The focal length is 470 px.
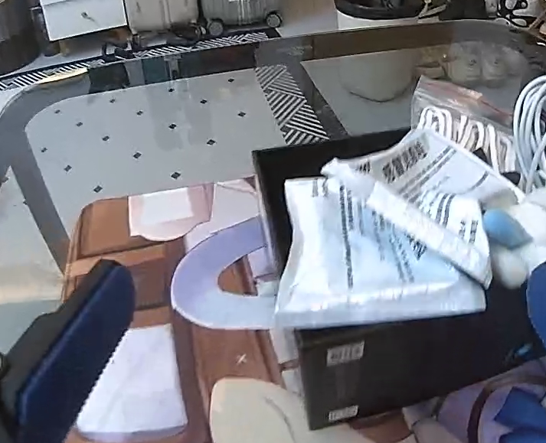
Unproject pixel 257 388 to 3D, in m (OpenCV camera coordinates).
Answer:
(-0.009, 0.081, 0.218)

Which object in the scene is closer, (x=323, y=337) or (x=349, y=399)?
(x=323, y=337)

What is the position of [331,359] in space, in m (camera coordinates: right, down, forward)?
(0.019, 0.048, 0.155)

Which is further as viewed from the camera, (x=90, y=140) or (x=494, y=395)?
(x=90, y=140)

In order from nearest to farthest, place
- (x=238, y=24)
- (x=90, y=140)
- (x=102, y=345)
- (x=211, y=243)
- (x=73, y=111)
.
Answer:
(x=102, y=345)
(x=211, y=243)
(x=90, y=140)
(x=73, y=111)
(x=238, y=24)

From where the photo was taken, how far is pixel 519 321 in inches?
6.55

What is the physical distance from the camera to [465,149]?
209mm

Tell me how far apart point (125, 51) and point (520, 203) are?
1.78m

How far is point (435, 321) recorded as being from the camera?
152 millimetres

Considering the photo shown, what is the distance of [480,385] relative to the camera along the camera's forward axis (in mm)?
203

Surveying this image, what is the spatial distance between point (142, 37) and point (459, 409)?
1.87m

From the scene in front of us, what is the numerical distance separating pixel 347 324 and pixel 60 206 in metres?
0.26

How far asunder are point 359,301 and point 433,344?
3.5 cm

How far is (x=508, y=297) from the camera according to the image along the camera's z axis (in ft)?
0.51

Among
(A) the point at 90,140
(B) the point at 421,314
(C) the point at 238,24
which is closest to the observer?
(B) the point at 421,314

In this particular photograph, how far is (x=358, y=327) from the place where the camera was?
155 millimetres

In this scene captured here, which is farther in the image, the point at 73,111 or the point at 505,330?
the point at 73,111

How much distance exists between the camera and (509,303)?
156 millimetres

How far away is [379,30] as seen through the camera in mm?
582

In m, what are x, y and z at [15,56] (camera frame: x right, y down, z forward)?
(-1.111, -0.628, 1.687)

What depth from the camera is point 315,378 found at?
16.3cm

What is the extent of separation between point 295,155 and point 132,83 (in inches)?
13.38

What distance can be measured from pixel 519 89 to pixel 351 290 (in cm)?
38.4
